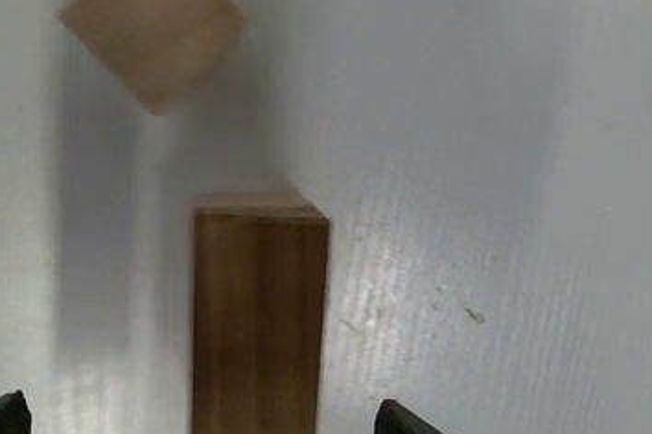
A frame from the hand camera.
Knock the light-tan cube @ (155, 13) into the dark brown block @ (260, 335): which way does the dark brown block @ (260, 335) go on camera, right or left?

right

Would the light-tan cube @ (155, 13) have to move leftward in the image to sit directly above or below the dark brown block @ (260, 335)?

no

